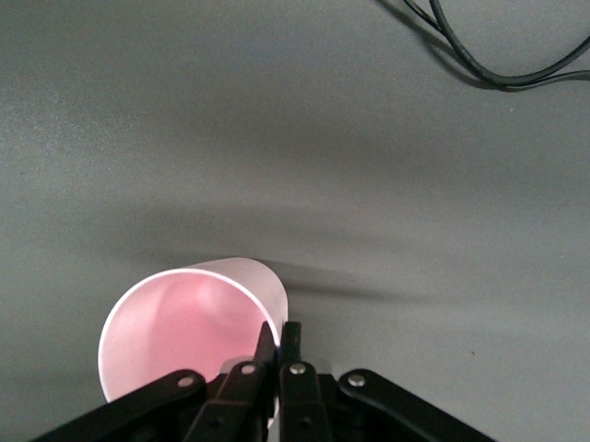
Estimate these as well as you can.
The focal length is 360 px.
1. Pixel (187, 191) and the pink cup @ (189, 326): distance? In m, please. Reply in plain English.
The straight-line distance between pixel (187, 191) and the pink cup @ (189, 326) is 0.079 metres.
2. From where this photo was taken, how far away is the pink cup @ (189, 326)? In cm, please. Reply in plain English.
The camera is separated from the pink cup @ (189, 326) by 19.5 centimetres.
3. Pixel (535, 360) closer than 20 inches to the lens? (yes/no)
yes
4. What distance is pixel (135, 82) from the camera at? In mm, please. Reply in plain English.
Relative to the camera, pixel (135, 82) sits at a depth of 210 millimetres.
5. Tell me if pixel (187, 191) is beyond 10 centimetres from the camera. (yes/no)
yes
